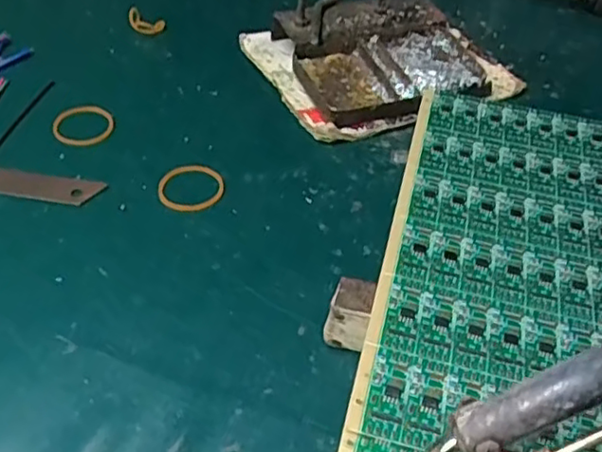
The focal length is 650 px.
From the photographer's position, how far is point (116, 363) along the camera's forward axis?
26.1cm

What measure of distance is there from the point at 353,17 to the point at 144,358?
26.6 centimetres

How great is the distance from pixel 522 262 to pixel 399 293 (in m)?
0.053

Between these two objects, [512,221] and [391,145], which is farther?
[391,145]

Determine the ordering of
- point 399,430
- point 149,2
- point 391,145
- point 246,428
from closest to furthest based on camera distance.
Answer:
point 399,430, point 246,428, point 391,145, point 149,2

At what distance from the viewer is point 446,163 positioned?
0.288m

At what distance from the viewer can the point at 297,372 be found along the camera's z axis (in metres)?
0.264

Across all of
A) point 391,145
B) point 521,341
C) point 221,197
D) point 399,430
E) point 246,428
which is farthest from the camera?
point 391,145

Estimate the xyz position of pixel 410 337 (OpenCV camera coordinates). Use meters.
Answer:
(0.037, 0.038, 0.220)

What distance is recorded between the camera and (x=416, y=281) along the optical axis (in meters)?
0.238

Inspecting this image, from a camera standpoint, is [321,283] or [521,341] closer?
[521,341]

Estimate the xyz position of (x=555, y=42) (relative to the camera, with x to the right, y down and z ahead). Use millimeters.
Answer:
(182, -132, 464)

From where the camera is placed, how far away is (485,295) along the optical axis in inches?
9.27

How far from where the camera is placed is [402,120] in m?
0.384

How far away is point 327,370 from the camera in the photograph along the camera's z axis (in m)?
0.266

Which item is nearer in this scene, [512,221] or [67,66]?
[512,221]

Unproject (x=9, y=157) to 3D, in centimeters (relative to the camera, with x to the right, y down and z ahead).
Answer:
(-15.3, -3.6, 33.9)

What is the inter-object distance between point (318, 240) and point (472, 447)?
0.551ft

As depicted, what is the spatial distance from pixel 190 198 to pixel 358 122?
4.41 inches

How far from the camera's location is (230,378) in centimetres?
26.0

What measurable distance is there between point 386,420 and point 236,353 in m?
0.089

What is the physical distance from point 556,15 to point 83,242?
15.35 inches

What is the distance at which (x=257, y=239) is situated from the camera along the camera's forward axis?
1.030 ft
